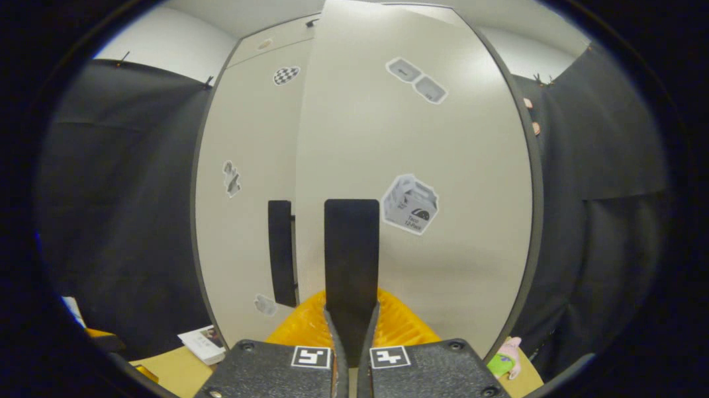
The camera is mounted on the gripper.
How far from the camera would you say the spot at (x=352, y=89) is in inches? Use a full sentence.
The depth of the spot at (x=352, y=89) is 6.0 inches.
Need depth of the spot at (x=336, y=238) from the camera. Answer in inches. Use a full sentence.
From where the picture was taken, the spot at (x=336, y=238) is about 4.1 inches away.
What distance is the spot at (x=365, y=130) from the camera at in inches? Use a full sentence.
The distance from the camera to the spot at (x=365, y=130) is 5.9 inches.
Who's closer to the camera, the spot at (x=243, y=295) or the spot at (x=184, y=274)? Use a full sentence.
Looking at the spot at (x=243, y=295) and the spot at (x=184, y=274), what sits nearer the lens is the spot at (x=243, y=295).
how far is the spot at (x=280, y=202) from the spot at (x=336, y=238) in real life
Answer in inches. Use a full sentence.
A string stretched from the spot at (x=336, y=238) to the spot at (x=280, y=202) would measure 5.4 inches.
Which sits further from the lens, the spot at (x=280, y=202) or the spot at (x=447, y=105)? Use a full sentence.
Of the spot at (x=447, y=105) and the spot at (x=280, y=202), the camera is farther from the spot at (x=280, y=202).
